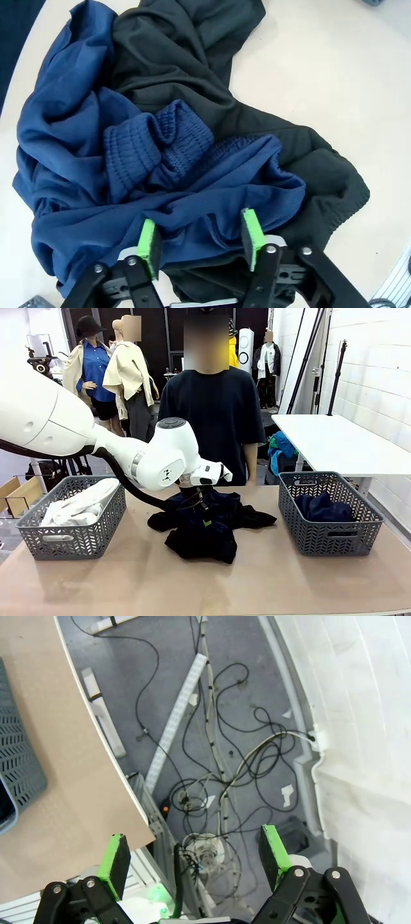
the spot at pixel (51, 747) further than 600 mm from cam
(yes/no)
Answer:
no
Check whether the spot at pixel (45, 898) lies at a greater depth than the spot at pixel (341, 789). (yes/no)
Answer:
no
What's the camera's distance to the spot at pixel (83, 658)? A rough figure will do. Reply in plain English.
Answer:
1035 mm or so.
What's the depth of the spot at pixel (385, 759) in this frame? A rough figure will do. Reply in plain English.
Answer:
Approximately 862 mm.
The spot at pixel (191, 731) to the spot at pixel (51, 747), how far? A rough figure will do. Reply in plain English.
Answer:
About 952 mm apart.
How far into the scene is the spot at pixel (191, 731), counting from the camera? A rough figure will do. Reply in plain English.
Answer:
About 1241 mm from the camera.
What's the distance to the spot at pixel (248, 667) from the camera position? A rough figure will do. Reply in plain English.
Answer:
I'd say 1222 mm.
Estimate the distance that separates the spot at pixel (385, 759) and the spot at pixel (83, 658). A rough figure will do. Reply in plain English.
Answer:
Somewhere around 1622 mm.
